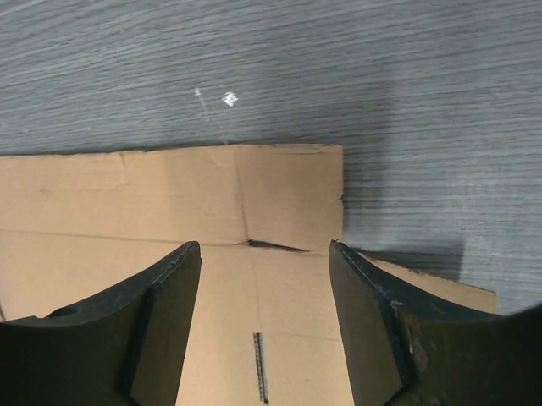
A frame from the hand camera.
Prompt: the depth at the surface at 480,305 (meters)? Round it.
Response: Approx. 0.14 m

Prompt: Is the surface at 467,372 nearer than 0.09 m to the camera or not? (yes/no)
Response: Yes

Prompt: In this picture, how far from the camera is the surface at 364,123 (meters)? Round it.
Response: Approx. 0.16 m

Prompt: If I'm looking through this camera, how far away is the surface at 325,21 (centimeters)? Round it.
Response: Approx. 15 cm

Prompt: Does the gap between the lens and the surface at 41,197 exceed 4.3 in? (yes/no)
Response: Yes

